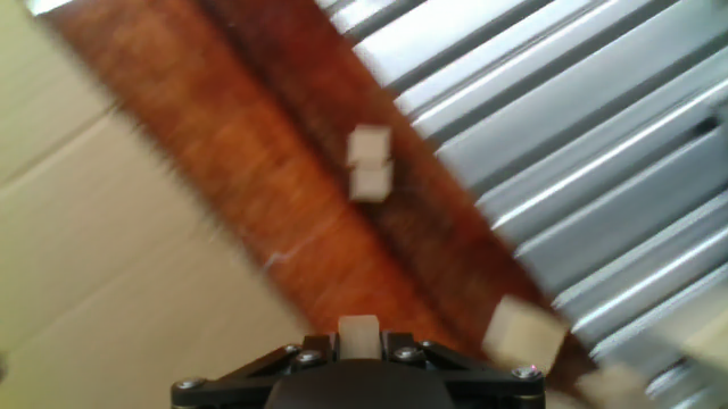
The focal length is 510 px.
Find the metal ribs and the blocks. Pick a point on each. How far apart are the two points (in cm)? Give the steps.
Metal ribs: pixel (592, 148), depth ≈ 31.7 cm
Blocks: pixel (369, 165), depth ≈ 29.3 cm
Difference in the image plane ≈ 13.8 cm
Depth difference = 31.7 - 29.3 = 2.4 cm
Straight-line distance = sqrt(difference in the image plane^2 + depth difference^2) = sqrt(13.8^2 + 2.4^2) = 14.0 cm
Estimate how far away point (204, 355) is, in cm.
30.0
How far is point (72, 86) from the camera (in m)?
0.30
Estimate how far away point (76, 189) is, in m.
0.30
